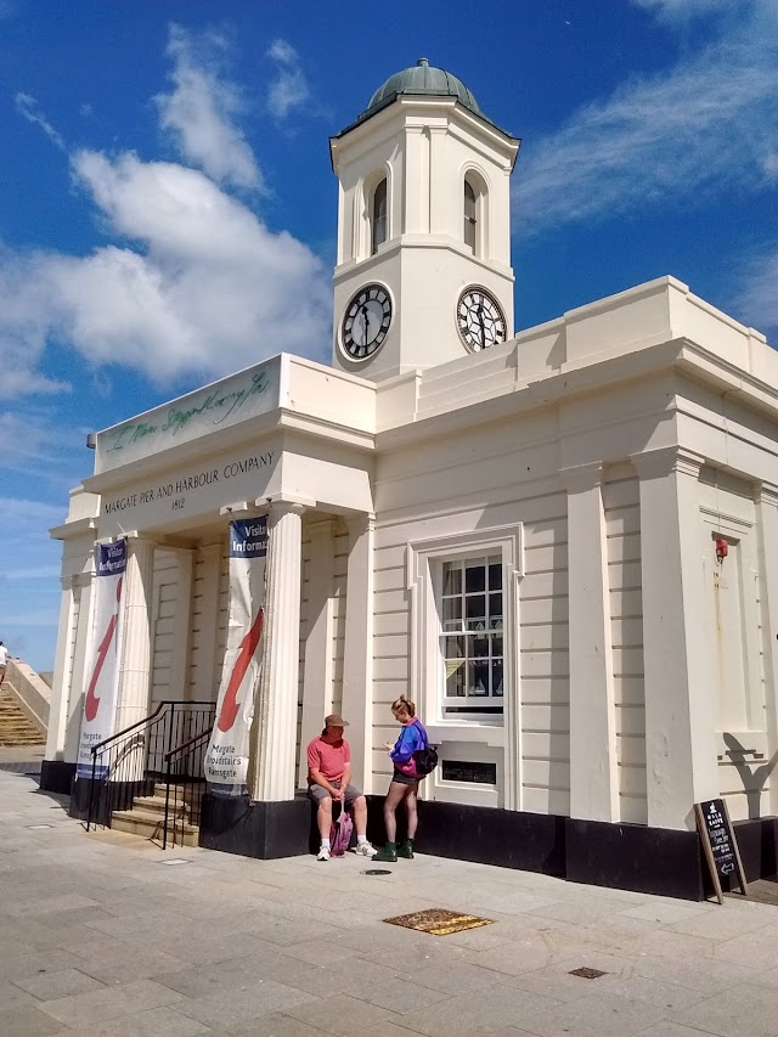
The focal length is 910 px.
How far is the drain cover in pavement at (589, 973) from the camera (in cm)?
529.3
